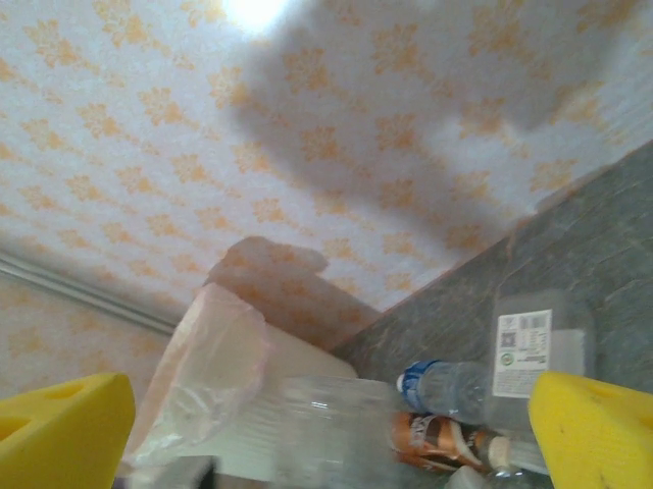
The bottle seen at 439,387 should sit in the middle of the final image. Trimming is not allowed, only adding canvas: which side, left or right? -> Right
Right or left: which direction should I push the bottle seen at 439,387 to widen its gap from the photo's centre line? -> Right
